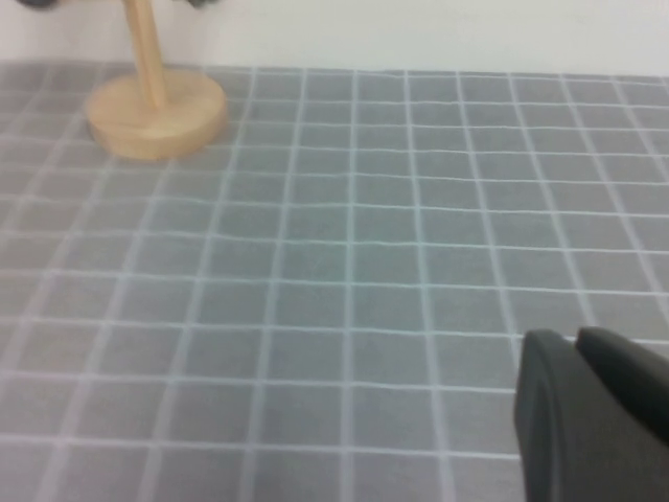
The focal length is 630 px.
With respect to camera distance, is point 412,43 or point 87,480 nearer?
point 87,480

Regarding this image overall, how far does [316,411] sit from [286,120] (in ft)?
0.999

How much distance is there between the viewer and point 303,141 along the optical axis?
0.538 m

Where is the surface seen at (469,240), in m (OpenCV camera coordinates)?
(0.101, -0.013, 0.442)

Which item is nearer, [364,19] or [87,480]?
[87,480]

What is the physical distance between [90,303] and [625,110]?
0.483 metres

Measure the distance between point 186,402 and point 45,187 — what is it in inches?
9.45

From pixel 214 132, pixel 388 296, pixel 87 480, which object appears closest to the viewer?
pixel 87 480

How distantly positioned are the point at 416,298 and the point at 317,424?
111 mm

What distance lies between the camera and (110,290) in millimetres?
407

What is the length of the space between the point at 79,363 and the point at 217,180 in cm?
18.8

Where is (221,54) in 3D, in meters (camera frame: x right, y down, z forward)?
(-0.105, -0.203, 0.632)

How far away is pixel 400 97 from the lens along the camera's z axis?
59.4 centimetres

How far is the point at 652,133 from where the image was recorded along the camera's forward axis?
0.548 meters

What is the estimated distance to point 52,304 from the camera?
0.398 m

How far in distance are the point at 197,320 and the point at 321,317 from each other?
0.076m

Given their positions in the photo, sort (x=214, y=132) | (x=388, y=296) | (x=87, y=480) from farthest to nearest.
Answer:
(x=214, y=132) → (x=388, y=296) → (x=87, y=480)

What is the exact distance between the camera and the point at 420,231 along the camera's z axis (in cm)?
44.9

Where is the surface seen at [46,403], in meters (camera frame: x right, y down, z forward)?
(-0.151, 0.079, 0.344)

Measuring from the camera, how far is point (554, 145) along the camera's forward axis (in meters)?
0.533

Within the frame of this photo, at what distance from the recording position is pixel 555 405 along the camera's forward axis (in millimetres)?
90

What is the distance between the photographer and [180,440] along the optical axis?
327 millimetres

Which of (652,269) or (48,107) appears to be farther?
(48,107)
